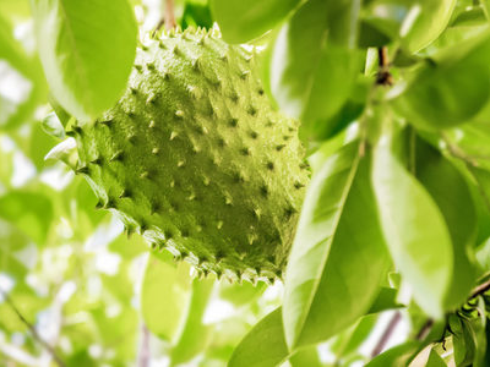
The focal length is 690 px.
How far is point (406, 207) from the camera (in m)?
0.29
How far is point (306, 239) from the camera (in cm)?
36.9
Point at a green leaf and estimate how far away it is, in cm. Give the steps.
Pixel: (333, 251)
Opposite edges: (316, 341), (355, 143)
Span in pixels = √((355 - 316)² + (341 - 143)²) = 202 px
Physical span ≈ 11.0 cm
Distance = focal length · physical span / span in pixels = 690 · 11.0 / 202 = 37.6 cm
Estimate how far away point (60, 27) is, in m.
0.39
